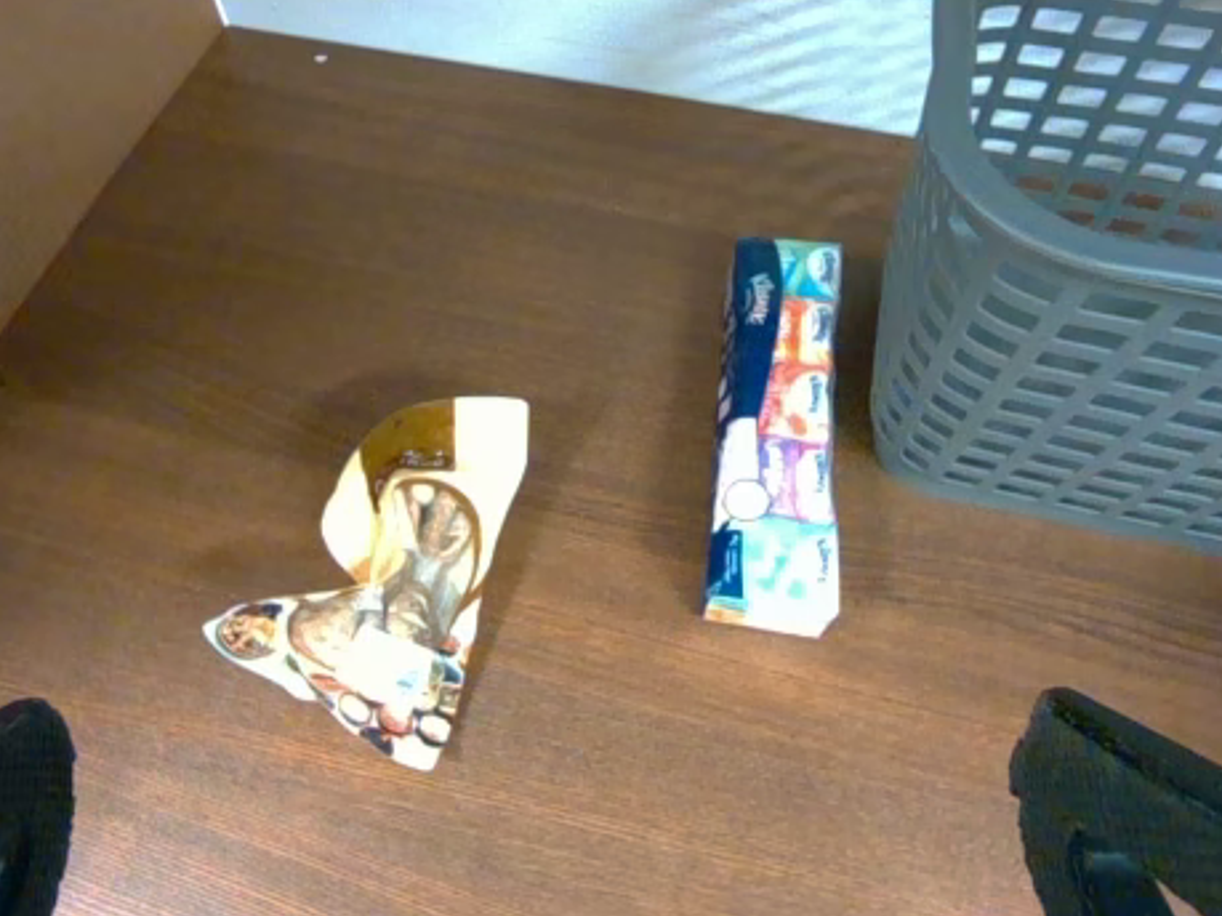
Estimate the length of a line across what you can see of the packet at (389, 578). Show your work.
Real size ≈ 20.0 cm
Opposite edges: (315, 702), (499, 399)
Size in the image = sqrt((499 - 315)^2 + (702 - 399)^2) = 354 px
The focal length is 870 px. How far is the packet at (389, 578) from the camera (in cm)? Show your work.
Depth = focal length * real size / size in the image = 870 * 20.0 / 354 = 49.2 cm
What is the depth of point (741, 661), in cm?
51.3
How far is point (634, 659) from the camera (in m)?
0.515
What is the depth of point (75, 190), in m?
0.682
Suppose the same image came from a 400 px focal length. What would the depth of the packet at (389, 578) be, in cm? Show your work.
Depth = focal length * real size / size in the image = 400 * 20.0 / 354 = 22.6 cm
